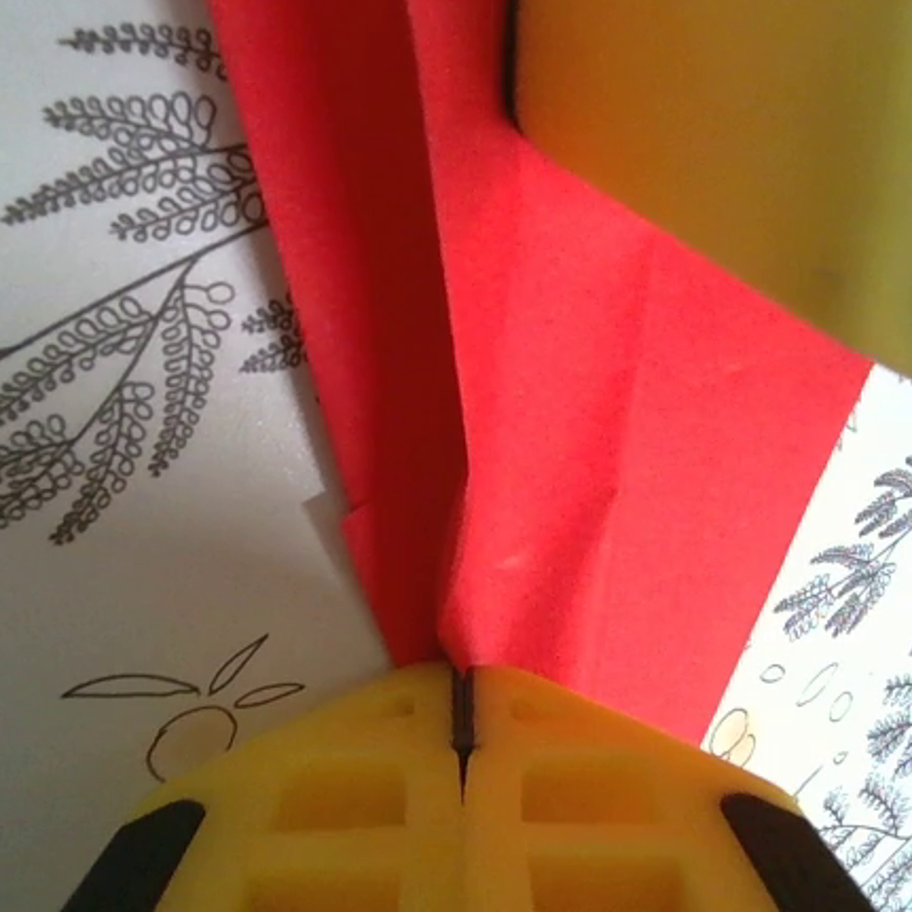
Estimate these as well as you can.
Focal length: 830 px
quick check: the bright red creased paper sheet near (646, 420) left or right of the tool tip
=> right
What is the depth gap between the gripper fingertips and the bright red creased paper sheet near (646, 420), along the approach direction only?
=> about 1.8 cm
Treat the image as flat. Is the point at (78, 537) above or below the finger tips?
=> above
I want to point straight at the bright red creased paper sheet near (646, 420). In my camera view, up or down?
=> up
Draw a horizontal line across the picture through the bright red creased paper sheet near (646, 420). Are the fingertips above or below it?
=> below
